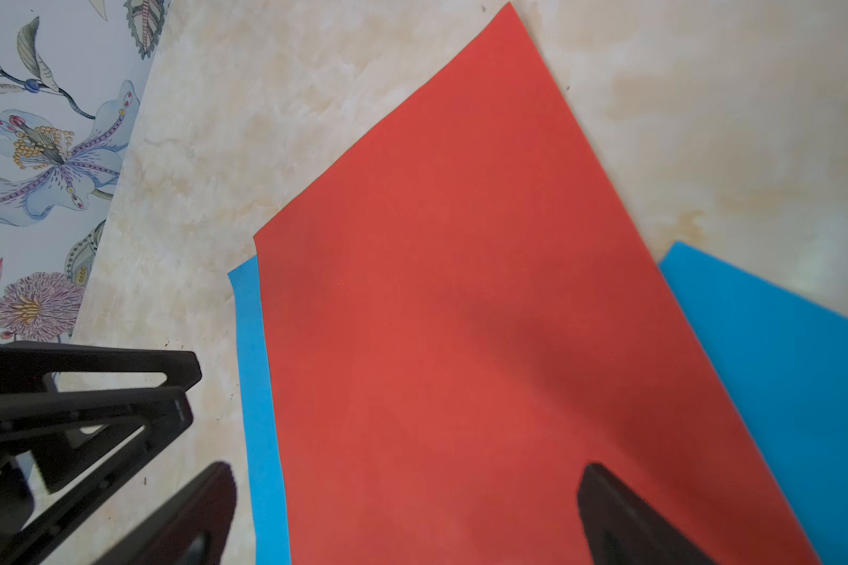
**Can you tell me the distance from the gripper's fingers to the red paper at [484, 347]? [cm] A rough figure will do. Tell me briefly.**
The separation between the fingertips and the red paper at [484, 347] measures 6 cm.

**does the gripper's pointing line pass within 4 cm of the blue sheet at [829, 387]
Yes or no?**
No

